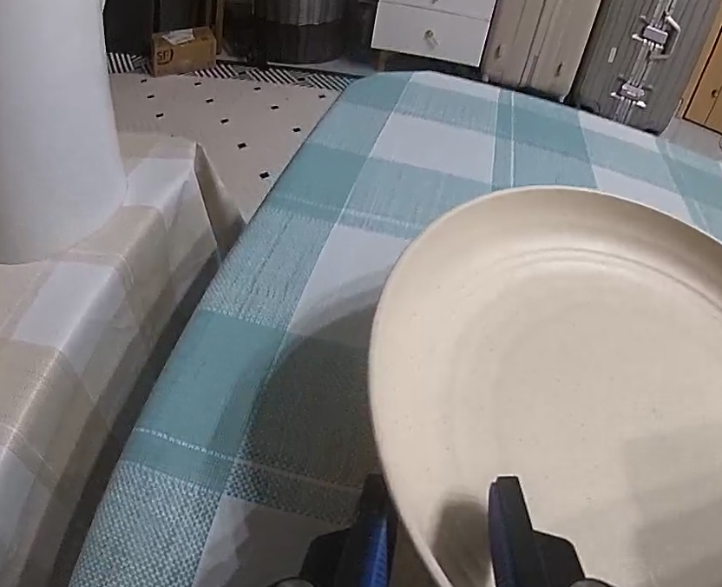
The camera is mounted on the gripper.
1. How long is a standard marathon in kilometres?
About 42.2 kilometres
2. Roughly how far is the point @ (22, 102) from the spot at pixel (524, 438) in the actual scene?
They're about 16.1 inches apart.
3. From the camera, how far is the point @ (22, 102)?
I'd say 12.9 inches.
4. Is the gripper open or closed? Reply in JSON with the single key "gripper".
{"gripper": "open"}
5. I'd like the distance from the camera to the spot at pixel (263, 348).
Somewhere near 9.3 inches.
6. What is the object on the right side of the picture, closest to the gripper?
It is a cream-coloured round plate or shallow dish.
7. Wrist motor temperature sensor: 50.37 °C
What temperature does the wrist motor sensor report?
50.37 °C
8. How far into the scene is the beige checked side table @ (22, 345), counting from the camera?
Its depth is about 13.4 inches.
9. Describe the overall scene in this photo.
A gripper reaches in from the bottom of the view over a surface covered in checked cloth, with a pale round dish in front of it. Another covered surface stands to the left with a white cylinder on it. Behind them is a tiled floor with a cardboard box, drawers and suitcases.
